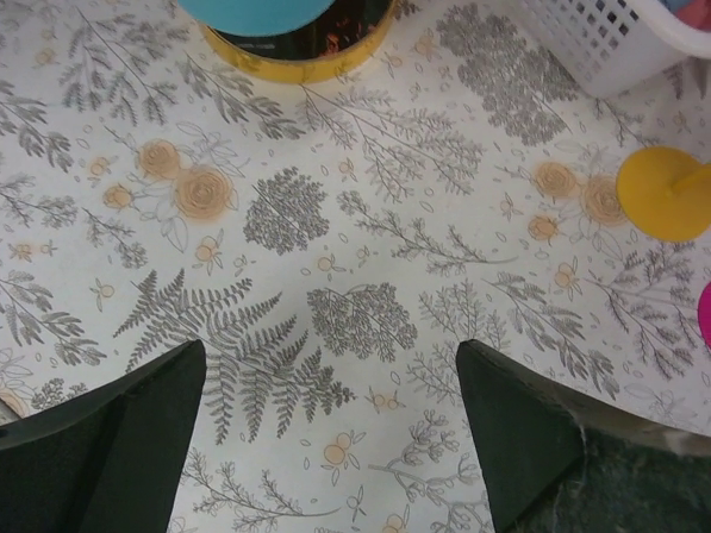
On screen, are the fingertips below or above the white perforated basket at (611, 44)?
below
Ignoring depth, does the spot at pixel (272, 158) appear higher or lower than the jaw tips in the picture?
higher
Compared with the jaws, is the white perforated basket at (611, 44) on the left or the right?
right
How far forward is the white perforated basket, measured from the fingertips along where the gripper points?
0.224 meters
